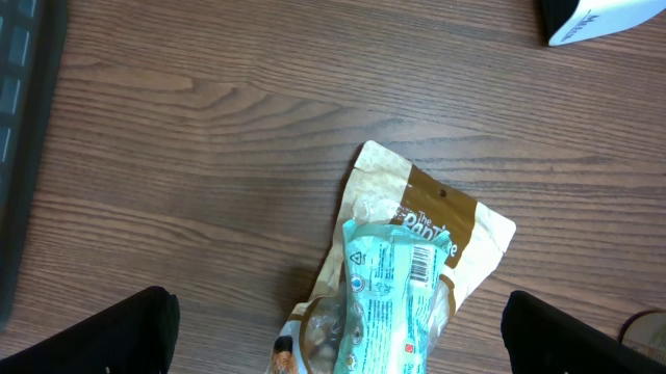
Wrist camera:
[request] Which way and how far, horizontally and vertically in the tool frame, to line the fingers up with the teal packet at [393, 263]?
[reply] In the end effector's frame, pointing the fingers straight at the teal packet at [393, 263] calls for a shift of 0.043 m right and 0.083 m down.
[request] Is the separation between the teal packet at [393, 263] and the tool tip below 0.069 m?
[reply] no
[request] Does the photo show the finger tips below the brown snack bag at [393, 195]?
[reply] Yes.
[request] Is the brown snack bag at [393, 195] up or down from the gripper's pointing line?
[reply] Shift down.
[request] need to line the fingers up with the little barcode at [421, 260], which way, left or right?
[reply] Hmm, right.
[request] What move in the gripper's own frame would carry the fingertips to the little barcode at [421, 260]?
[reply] It's 0.063 m right, 0.081 m down and 0.125 m forward.
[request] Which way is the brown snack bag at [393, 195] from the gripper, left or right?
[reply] Confirmed: right.
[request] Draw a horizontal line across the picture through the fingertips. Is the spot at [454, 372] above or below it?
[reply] In the picture, the spot at [454, 372] is below the fingertips.
